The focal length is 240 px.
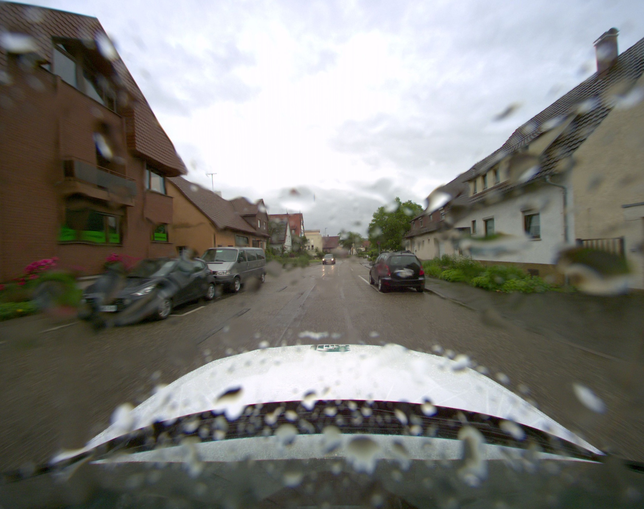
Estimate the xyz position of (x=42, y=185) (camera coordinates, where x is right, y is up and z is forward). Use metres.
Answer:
(-9.67, 2.26, 8.19)

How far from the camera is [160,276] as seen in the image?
19.2 ft

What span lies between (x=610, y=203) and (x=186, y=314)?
13804 mm

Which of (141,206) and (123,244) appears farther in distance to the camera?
(141,206)

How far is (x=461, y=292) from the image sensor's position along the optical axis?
8832mm

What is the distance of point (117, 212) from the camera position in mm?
10996

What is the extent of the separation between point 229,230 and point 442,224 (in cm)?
1874

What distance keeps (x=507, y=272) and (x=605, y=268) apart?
9.79 feet

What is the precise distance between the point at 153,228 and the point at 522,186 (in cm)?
1898

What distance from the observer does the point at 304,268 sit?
26.8 metres

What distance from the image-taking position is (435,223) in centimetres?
2271

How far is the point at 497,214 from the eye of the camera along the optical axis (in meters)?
12.4

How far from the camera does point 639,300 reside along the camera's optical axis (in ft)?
20.5

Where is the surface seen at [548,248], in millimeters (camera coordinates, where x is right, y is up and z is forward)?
(8641, 172, 9358)

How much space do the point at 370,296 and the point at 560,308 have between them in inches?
205

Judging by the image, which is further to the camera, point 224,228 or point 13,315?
point 224,228

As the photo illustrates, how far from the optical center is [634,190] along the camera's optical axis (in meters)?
8.11

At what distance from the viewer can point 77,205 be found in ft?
30.4

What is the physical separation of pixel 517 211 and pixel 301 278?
1168 cm

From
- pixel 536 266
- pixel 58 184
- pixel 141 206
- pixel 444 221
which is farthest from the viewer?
pixel 444 221

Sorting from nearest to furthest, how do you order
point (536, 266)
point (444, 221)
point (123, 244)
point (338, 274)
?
point (536, 266) < point (123, 244) < point (338, 274) < point (444, 221)

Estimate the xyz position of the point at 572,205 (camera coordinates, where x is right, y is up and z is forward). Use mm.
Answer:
(8504, 1619, 8342)

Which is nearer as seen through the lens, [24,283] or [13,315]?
[13,315]
